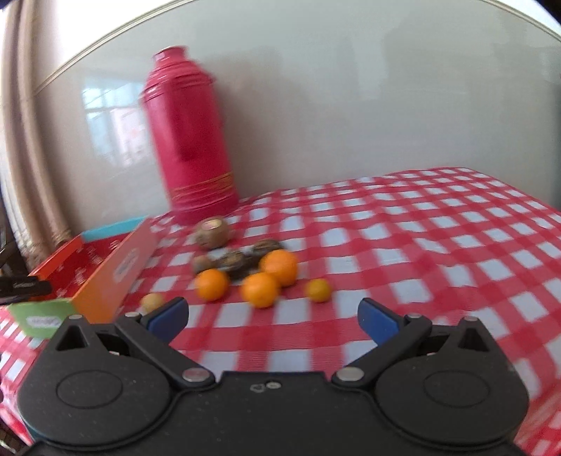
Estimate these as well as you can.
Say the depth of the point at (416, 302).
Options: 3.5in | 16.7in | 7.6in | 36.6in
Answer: 7.6in
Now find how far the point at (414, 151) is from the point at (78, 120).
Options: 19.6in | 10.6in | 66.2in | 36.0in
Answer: 36.0in
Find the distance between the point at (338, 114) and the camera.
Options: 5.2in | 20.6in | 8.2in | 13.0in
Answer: 20.6in
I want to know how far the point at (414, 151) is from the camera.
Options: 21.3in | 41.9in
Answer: 21.3in
